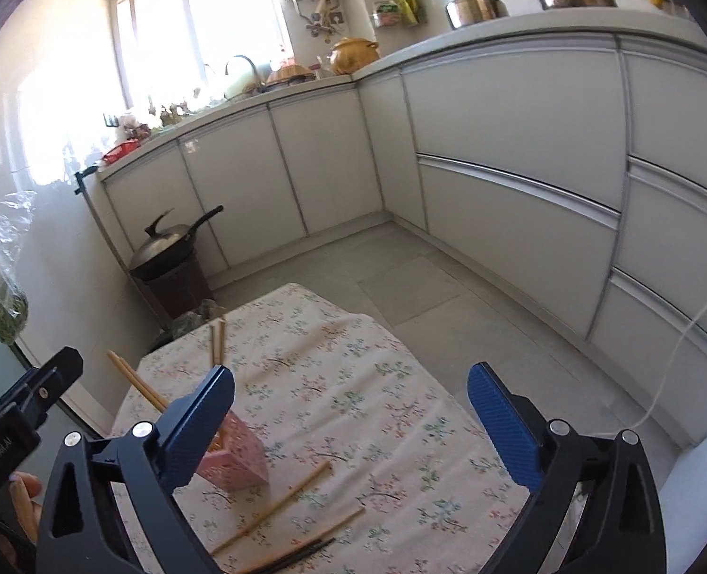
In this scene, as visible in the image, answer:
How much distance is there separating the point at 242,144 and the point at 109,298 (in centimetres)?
80.3

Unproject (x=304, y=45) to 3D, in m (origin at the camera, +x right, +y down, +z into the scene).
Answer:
(-0.292, -1.464, 1.295)

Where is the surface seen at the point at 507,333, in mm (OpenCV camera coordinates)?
(433, 130, 731)

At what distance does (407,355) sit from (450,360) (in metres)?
0.34

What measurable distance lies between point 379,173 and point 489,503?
132.9 cm

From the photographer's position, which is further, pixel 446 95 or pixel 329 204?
pixel 329 204

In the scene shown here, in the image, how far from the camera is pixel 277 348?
49.6 cm

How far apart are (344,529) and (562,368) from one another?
2.111 ft

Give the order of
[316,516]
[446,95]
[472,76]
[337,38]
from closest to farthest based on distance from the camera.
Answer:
[316,516] → [472,76] → [446,95] → [337,38]

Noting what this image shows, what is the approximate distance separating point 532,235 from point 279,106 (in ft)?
3.46

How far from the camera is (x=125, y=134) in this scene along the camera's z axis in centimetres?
112.3

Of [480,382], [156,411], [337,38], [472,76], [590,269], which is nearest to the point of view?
[480,382]

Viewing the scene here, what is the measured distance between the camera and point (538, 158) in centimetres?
48.3

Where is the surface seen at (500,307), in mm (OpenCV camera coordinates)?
(454, 63, 820)

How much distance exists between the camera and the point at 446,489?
25.3 centimetres

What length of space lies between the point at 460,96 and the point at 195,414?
32.11 inches

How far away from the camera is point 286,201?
1.24 meters

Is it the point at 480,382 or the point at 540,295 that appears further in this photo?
the point at 540,295

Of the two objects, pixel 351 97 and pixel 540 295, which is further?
pixel 351 97

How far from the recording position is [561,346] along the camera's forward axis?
63.1 centimetres

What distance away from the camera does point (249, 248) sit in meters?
1.28

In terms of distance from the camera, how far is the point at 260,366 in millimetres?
468

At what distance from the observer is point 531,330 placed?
71.1 centimetres
